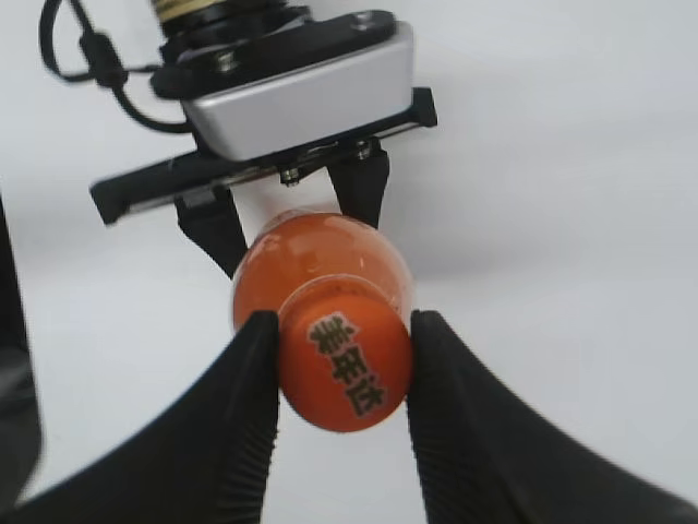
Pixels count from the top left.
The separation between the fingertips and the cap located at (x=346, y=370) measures 13 mm.
